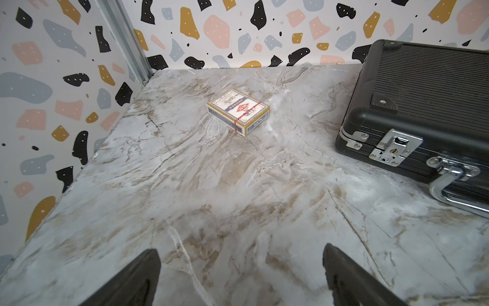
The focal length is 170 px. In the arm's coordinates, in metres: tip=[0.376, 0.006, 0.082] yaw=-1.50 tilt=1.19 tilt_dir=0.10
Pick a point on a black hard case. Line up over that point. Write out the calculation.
Black hard case: pixel (423, 106)
Spot straight below the gripper: (246, 278)
Error right in the picture ≈ 0.183 m
Error up in the picture ≈ 0.123 m
Picture right, in the arm's axes = (cos(yaw), sin(yaw)) = (cos(-1.50), sin(-1.50)) = (0.071, -0.997)
Picture up, in the arm's axes = (-sin(yaw), cos(yaw)) = (0.997, 0.071)
Move = error right × picture right + error up × picture up = 0.183 × (0.071, -0.997) + 0.123 × (0.997, 0.071) = (0.136, -0.174) m
Target = tip + move = (0.376, 0.006) + (0.136, -0.174) = (0.512, -0.168) m
Length of the move = √(0.136² + (-0.174)²) = 0.221 m
Lined up before the move (within 0.02 m)? 0.221 ≥ 0.02, so no
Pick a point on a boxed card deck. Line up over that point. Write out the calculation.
Boxed card deck: pixel (238, 111)
Spot straight below the gripper: (246, 278)
Error right in the picture ≈ -0.006 m
Error up in the picture ≈ 0.195 m
Picture right, in the arm's axes = (cos(yaw), sin(yaw)) = (cos(-1.50), sin(-1.50)) = (0.071, -0.997)
Picture up, in the arm's axes = (-sin(yaw), cos(yaw)) = (0.997, 0.071)
Move = error right × picture right + error up × picture up = -0.006 × (0.071, -0.997) + 0.195 × (0.997, 0.071) = (0.194, 0.020) m
Target = tip + move = (0.376, 0.006) + (0.194, 0.020) = (0.570, 0.026) m
Length of the move = √(0.194² + 0.020²) = 0.195 m
Lined up before the move (within 0.02 m)? 0.195 ≥ 0.02, so no
